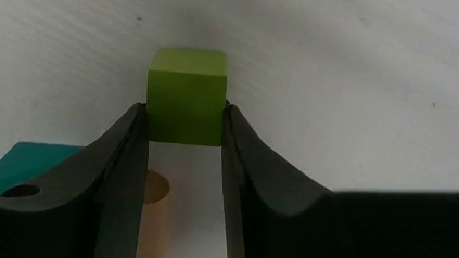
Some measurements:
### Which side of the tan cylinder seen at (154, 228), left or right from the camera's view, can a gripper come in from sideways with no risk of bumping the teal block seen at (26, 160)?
Right

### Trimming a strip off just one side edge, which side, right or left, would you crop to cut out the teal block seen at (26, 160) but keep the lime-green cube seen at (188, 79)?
Left

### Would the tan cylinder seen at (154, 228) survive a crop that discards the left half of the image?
No

